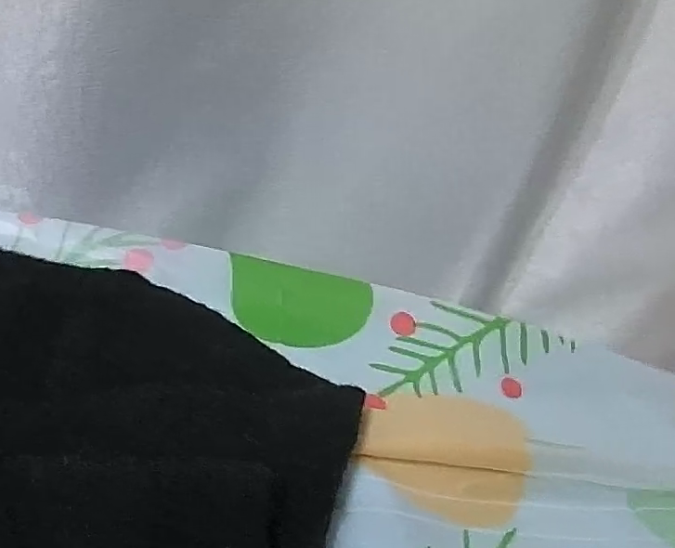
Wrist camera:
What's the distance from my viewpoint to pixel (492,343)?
Pixel (492,343) sits about 29.2 cm away.
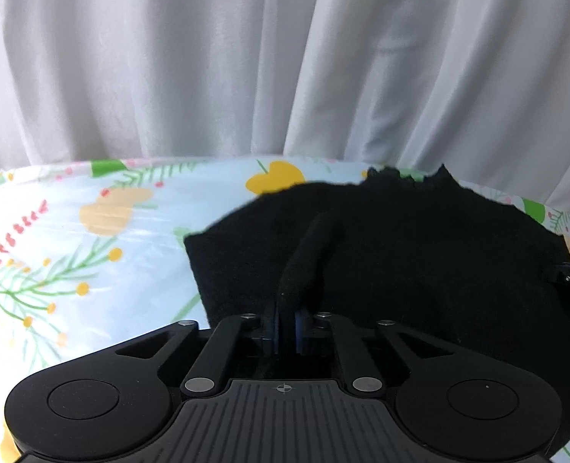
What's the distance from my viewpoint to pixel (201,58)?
Pixel (201,58) sits about 25.1 cm away.
